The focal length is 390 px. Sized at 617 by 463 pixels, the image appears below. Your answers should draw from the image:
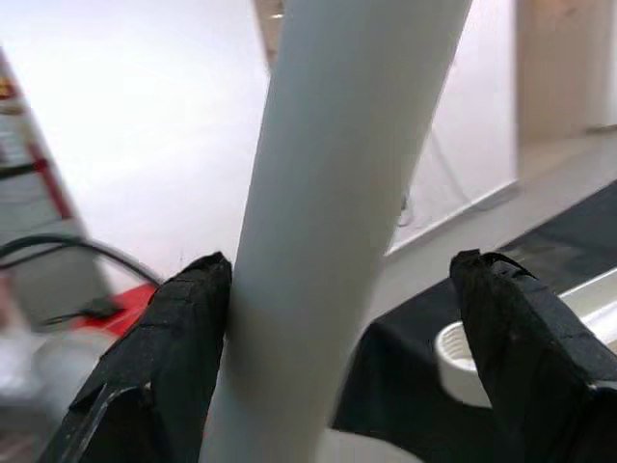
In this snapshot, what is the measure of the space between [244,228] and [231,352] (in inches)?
1.18

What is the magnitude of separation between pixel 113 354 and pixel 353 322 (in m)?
0.051

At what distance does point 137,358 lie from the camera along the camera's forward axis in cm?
6.3

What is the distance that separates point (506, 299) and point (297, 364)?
46mm

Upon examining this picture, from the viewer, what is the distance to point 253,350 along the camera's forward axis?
8.9 centimetres

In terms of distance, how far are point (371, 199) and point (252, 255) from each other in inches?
1.15

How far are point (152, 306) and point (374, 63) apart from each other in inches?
2.43

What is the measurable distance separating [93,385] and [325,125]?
0.059 meters

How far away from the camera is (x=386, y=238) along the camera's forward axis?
86mm

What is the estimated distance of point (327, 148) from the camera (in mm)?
74

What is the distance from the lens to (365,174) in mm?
76

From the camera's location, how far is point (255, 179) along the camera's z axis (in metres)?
0.086

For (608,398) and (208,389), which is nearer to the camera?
(608,398)

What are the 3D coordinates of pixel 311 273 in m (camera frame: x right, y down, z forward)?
(0.001, 0.010, 0.082)

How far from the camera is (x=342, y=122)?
0.072 metres

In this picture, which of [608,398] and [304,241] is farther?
[304,241]

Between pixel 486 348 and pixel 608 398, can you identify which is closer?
pixel 608 398

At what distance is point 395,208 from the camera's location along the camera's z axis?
3.33 inches

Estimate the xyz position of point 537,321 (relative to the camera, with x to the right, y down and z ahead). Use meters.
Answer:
(0.041, 0.017, 0.068)

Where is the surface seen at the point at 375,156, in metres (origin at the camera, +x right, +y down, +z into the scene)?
(0.013, -0.014, 0.075)

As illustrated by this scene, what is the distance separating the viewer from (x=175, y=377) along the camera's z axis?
65 millimetres
